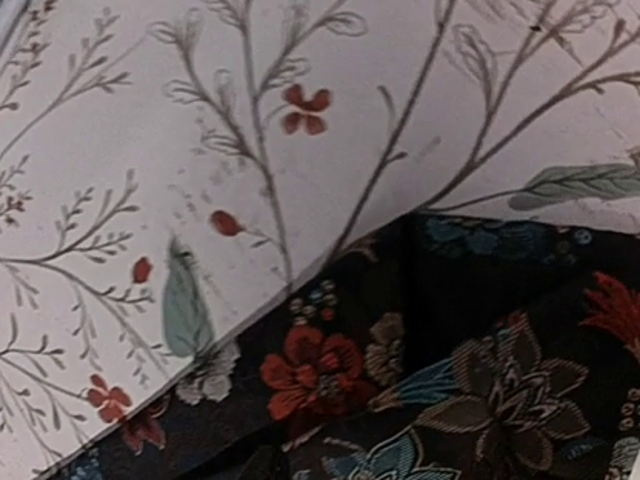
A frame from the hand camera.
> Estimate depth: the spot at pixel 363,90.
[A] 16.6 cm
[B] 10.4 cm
[B] 10.4 cm
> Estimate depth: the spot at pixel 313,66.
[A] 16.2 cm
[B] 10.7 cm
[B] 10.7 cm
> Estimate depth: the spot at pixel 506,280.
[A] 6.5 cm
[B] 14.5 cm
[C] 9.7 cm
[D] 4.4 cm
[C] 9.7 cm
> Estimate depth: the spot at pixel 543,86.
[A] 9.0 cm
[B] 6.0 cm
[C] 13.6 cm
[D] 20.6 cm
[A] 9.0 cm
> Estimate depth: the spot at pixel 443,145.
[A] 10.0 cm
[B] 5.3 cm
[A] 10.0 cm
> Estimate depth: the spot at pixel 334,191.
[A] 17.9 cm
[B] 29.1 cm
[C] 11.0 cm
[C] 11.0 cm
